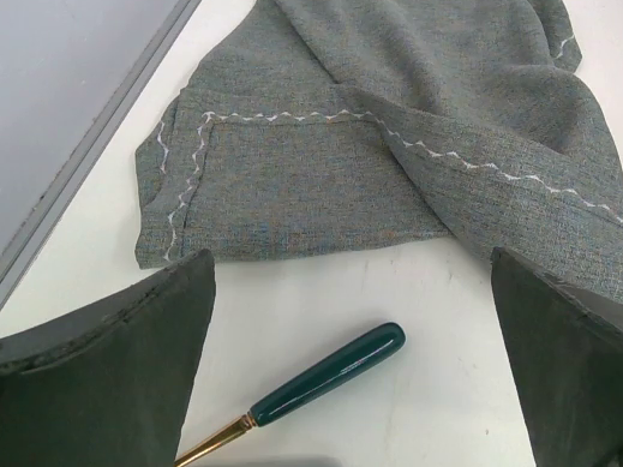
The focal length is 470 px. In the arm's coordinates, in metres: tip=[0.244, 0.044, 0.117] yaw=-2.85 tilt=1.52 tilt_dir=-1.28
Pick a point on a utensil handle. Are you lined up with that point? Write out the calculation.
Utensil handle: pixel (325, 377)
Spot straight below the gripper: (358, 362)
Offset right in the picture: about -0.016 m
Offset up in the picture: about -0.007 m
Picture right, in the arm's axes = (cos(yaw), sin(yaw)) = (cos(-2.85), sin(-2.85)) = (-0.958, -0.287)
Picture up, in the arm's axes = (-sin(yaw), cos(yaw)) = (0.287, -0.958)
Move = offset right * picture right + offset up * picture up = -0.016 * (-0.958, -0.287) + (-0.007) * (0.287, -0.958) = (0.013, 0.011) m
Target = tip + move = (0.244, 0.044) + (0.013, 0.011) = (0.257, 0.055) m
Length of the move = sqrt(0.013^2 + 0.011^2) = 0.017 m
Lined up (within 0.02 m)? 0.017 < 0.02, so yes
